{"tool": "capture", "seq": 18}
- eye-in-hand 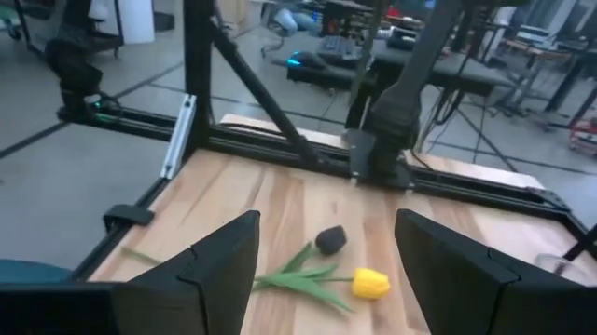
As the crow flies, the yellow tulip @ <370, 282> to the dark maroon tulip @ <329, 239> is 8 cm.
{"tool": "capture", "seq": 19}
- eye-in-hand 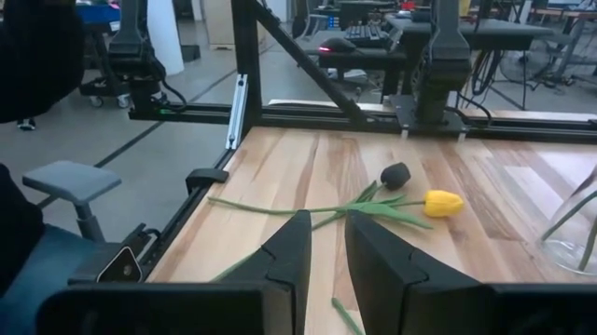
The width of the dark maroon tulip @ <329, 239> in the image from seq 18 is 4 cm.
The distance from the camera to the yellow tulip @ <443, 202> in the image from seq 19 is 37 cm.
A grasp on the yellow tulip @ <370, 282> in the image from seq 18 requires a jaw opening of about 4 cm.
